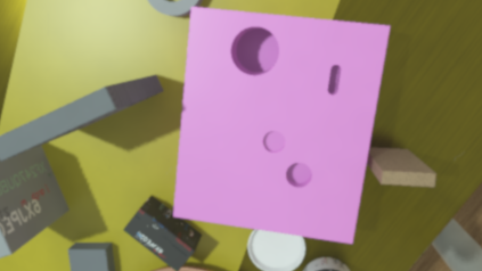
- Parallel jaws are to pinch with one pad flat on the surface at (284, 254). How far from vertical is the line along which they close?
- 0°
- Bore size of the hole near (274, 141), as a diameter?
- 2.0 centimetres
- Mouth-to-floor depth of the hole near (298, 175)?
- 1.3 centimetres
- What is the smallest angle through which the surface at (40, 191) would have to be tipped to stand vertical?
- 0°
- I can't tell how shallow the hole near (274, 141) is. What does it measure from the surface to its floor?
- 0.5 centimetres
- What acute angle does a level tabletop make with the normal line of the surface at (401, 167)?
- 2°
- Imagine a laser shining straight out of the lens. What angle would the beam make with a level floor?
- 77°
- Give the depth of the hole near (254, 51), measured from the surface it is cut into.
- 4.5 centimetres
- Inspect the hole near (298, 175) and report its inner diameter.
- 2.3 centimetres
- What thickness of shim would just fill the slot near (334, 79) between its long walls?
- 0.9 centimetres
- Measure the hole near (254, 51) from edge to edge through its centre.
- 4.2 centimetres
